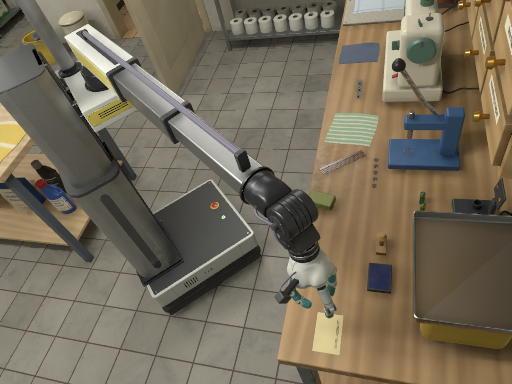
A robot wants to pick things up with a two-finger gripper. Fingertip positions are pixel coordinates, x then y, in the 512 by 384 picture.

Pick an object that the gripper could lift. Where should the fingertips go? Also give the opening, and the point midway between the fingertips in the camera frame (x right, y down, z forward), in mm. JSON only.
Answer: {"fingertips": [[372, 241], [390, 242]], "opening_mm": 46, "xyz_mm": [344, 137, 1112]}

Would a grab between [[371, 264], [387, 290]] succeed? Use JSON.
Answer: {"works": false, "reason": "too_narrow"}

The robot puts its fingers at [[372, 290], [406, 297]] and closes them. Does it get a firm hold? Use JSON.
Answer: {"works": false, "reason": "finger_hits_object"}

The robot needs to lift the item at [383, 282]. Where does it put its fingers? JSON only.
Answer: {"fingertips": [[363, 275], [396, 279]]}

